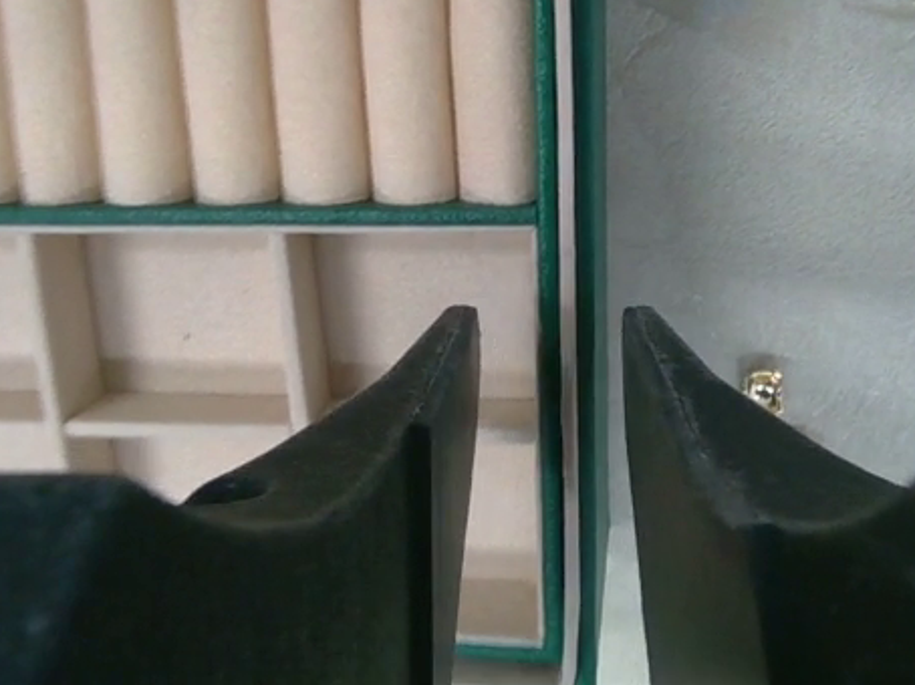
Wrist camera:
How far should I advance the hand so its fingertips are level with the box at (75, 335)? Report lengths in cm. Number only.
1.0
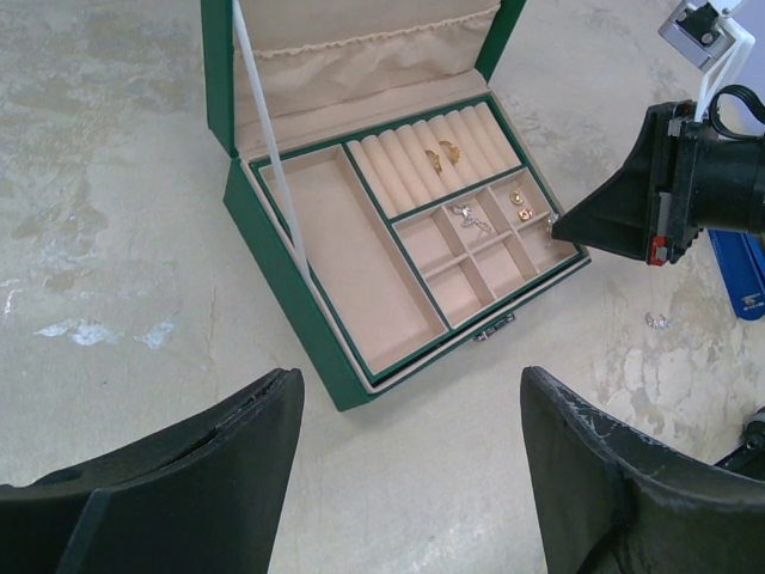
How far should I advance the hand so its fingertips are level with the box lid? Report lengths in cm. Number only.
22.6
